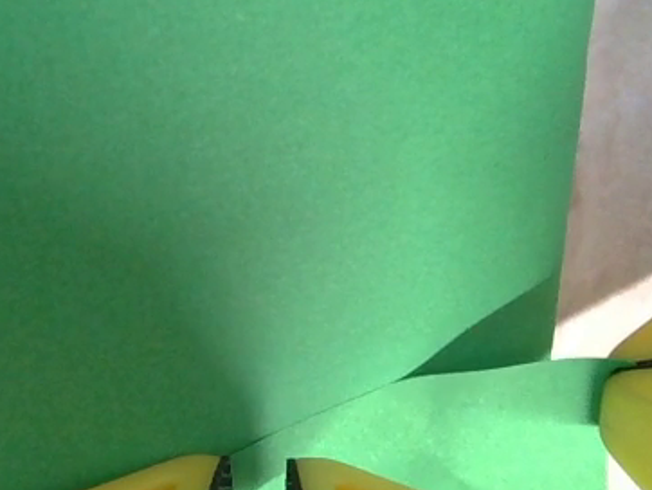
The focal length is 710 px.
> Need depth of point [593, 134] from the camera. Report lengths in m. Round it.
0.12 m.
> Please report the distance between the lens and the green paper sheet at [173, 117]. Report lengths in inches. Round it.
3 in.
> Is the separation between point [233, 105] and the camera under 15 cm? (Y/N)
Y.
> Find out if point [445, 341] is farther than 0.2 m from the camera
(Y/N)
N.
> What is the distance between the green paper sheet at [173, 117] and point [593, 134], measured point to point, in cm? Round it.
8 cm.
